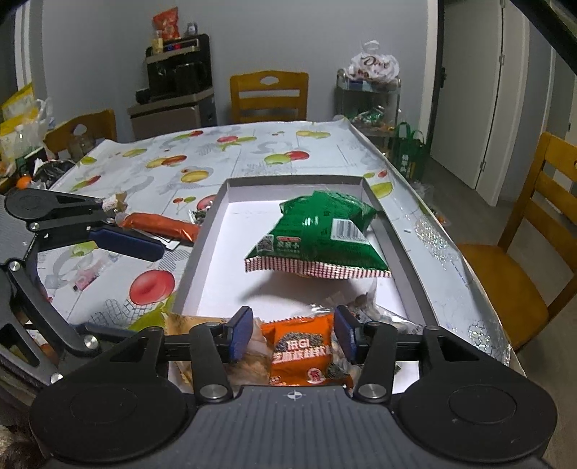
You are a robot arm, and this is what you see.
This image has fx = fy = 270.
viewer distance to point <122, 222> = 0.317 metres.
point <135, 159> z distance from camera = 0.588 metres.
point <419, 220> distance to camera = 0.301 metres.
point <450, 55> vs point <273, 199> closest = Point <273, 199>.
distance camera to point <118, 242> = 0.161 metres.
